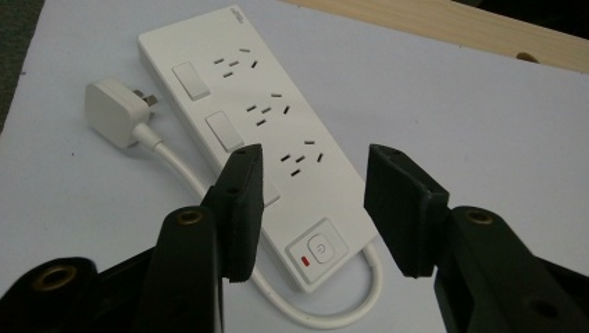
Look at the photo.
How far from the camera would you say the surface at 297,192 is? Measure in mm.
210 mm
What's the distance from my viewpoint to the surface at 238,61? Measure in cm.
23.0 cm
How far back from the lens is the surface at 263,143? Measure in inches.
8.4 in
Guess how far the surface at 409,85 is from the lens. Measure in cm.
30.7 cm
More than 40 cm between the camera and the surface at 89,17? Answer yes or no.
No
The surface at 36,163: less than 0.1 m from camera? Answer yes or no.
No
